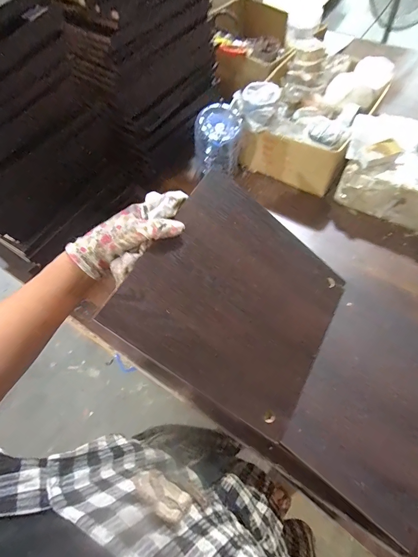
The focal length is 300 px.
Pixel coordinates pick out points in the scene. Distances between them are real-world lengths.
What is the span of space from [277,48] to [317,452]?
91.0 cm

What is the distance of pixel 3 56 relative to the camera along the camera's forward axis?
15.61 inches

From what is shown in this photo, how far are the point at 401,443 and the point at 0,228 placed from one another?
751mm

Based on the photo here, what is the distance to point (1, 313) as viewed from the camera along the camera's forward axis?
1.136 ft

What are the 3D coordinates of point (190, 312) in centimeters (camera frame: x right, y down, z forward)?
(-2.3, 4.3, 37.9)

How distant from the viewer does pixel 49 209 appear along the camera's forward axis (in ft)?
1.831

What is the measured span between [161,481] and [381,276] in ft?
1.739

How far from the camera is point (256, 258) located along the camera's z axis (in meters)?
0.434

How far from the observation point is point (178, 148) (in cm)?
77.0

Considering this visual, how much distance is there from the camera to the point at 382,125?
0.609 metres

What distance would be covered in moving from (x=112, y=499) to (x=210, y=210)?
335 millimetres

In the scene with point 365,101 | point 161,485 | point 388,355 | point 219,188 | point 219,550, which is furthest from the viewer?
point 365,101

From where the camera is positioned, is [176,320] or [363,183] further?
[363,183]

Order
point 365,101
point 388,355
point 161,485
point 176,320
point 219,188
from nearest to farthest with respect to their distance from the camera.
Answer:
point 161,485, point 176,320, point 219,188, point 388,355, point 365,101

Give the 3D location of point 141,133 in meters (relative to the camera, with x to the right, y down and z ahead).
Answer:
(-0.151, -0.325, 0.671)

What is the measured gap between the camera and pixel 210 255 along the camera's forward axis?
40.3cm

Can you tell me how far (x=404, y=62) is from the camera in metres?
0.862

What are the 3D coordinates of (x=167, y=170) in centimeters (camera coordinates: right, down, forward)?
(-10.7, -28.2, 78.1)

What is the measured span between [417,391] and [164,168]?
0.714 metres

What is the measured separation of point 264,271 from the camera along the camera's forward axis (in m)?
0.435

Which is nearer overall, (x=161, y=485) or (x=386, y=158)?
(x=161, y=485)

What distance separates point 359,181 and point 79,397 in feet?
4.325

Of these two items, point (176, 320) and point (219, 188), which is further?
point (219, 188)
